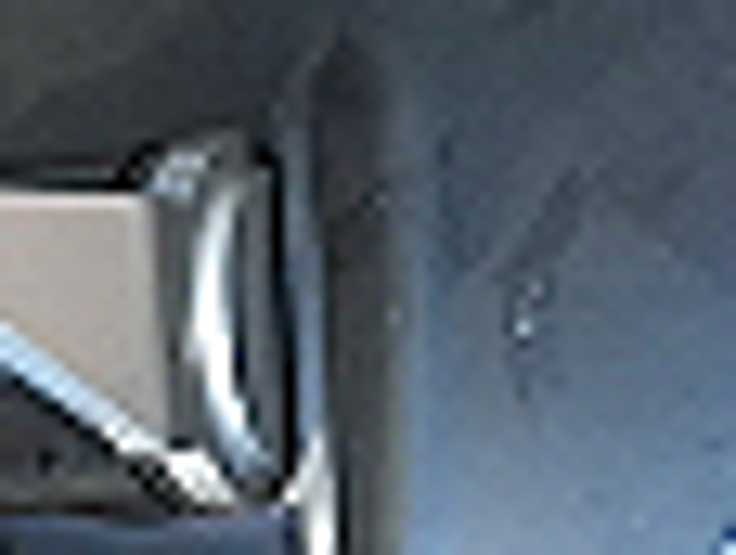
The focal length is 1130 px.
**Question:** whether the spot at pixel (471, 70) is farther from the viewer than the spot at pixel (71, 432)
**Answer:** yep

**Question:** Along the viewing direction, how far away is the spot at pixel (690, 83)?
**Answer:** 0.390 m

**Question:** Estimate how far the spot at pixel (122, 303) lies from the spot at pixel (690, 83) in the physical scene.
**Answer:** 0.209 m

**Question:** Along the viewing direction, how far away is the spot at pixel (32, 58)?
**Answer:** 0.500 m

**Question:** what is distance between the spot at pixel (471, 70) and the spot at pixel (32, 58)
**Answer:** 0.206 m

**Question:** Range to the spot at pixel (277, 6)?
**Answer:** 0.470 m

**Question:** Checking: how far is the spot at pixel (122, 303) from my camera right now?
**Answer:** 0.308 m

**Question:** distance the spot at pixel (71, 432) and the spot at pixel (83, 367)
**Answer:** 0.021 m

